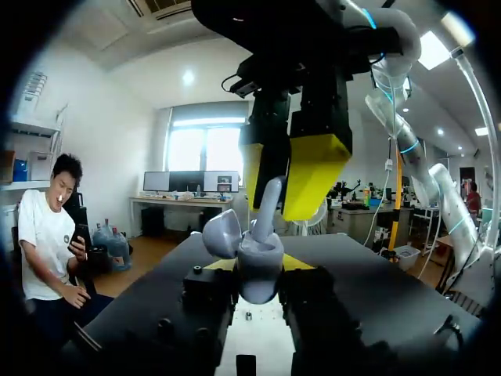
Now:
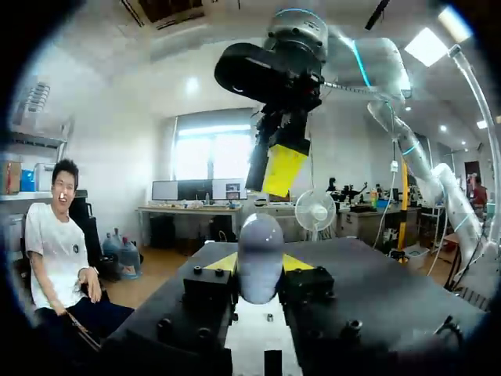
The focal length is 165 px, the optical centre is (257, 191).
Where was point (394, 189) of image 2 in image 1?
[388, 189]
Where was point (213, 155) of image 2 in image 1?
[206, 147]
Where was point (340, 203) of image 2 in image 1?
[331, 199]
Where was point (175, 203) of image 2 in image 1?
[166, 194]
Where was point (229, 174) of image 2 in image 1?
[221, 166]
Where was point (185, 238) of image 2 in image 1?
[174, 230]
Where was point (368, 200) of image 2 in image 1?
[360, 198]
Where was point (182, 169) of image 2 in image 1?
[175, 160]
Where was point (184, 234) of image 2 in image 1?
[173, 225]
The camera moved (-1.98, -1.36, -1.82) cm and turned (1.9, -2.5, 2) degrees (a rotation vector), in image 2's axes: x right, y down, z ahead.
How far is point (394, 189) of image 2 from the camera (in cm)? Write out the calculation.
Same point in image 1: (388, 189)
Lens distortion: too large to triangulate
Depth ≈ 231.2 cm
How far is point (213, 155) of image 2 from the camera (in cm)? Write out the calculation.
Same point in image 1: (206, 147)
Lens distortion: small
Corrected for the turn = (206, 147) rotated by (-1.9, 2.5, -2) degrees = (213, 155)
Parallax in x = 213 - 213 = 0 px, too small to triangulate
Depth ≈ 298.1 cm
